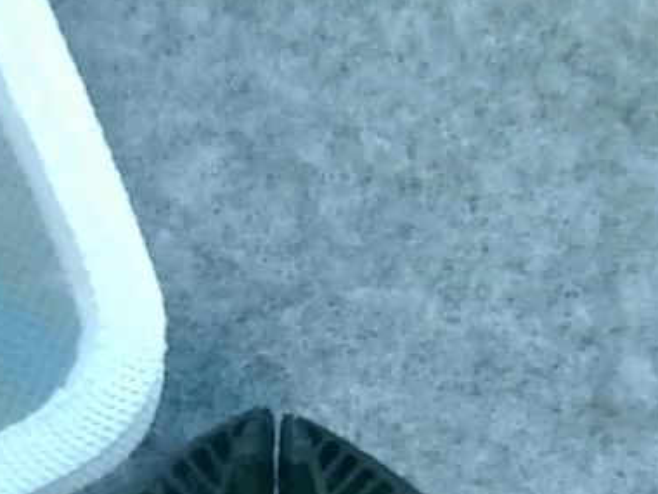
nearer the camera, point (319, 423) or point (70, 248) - point (70, 248)
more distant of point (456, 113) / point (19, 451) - point (456, 113)
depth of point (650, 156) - 5.6 inches
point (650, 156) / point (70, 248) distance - 4.0 inches
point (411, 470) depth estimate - 5.1 inches
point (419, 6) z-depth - 5.8 inches
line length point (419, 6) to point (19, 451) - 4.0 inches
